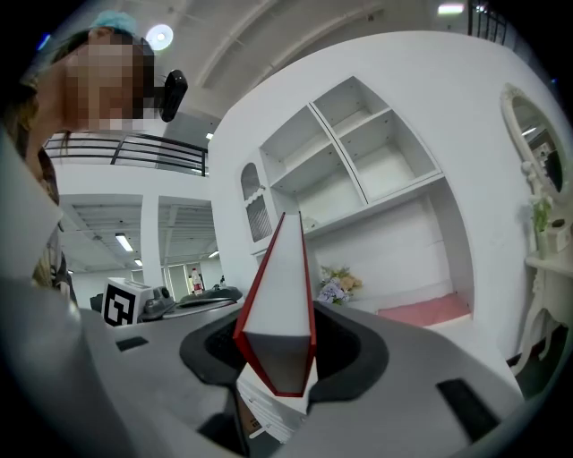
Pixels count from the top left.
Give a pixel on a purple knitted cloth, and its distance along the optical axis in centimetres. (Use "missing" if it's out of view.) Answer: missing
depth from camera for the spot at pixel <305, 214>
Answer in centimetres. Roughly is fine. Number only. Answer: 85
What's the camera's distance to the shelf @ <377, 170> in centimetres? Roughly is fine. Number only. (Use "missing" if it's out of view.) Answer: 58
